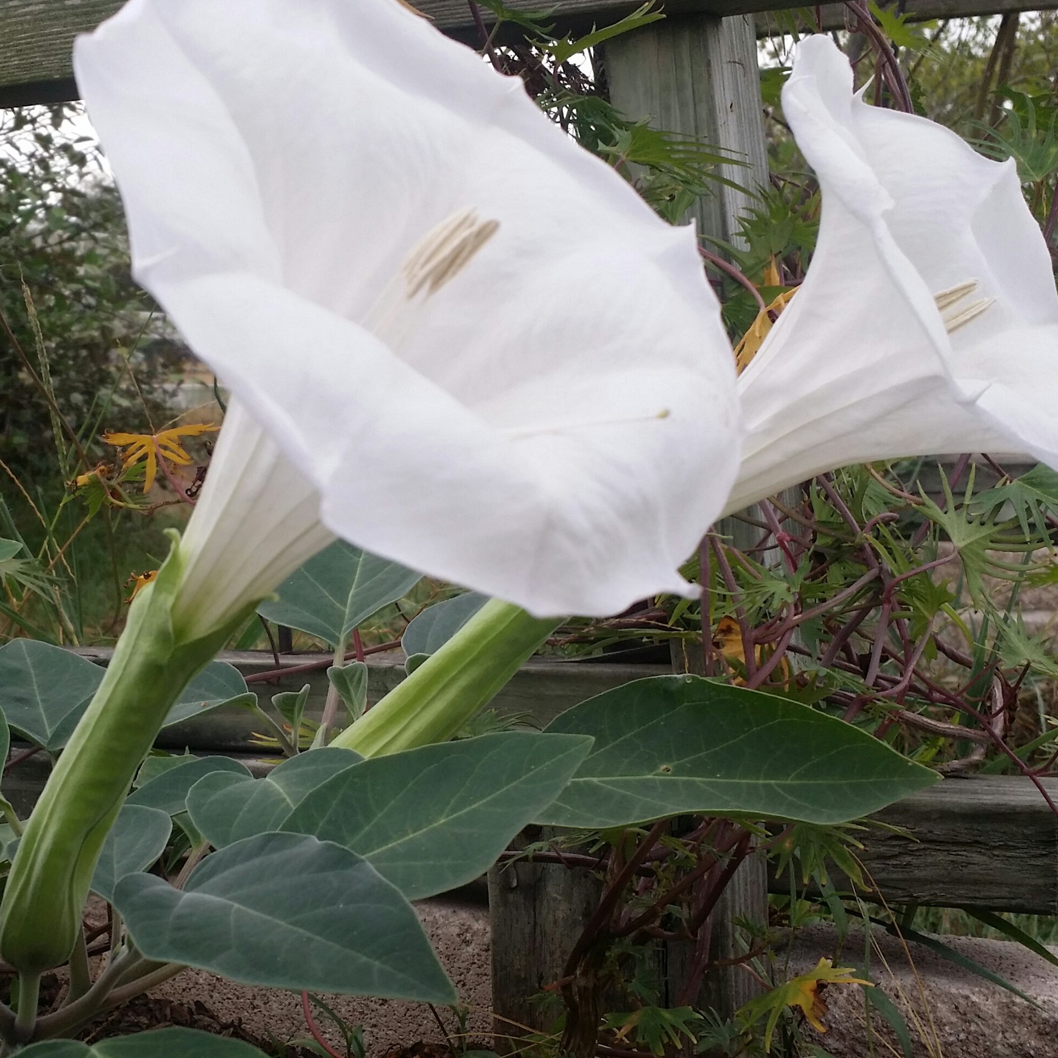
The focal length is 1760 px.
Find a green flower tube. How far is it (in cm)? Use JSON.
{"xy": [98, 777], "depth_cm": 43.7}
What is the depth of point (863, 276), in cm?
46.3
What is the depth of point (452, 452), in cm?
35.3
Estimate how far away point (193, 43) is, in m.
0.396
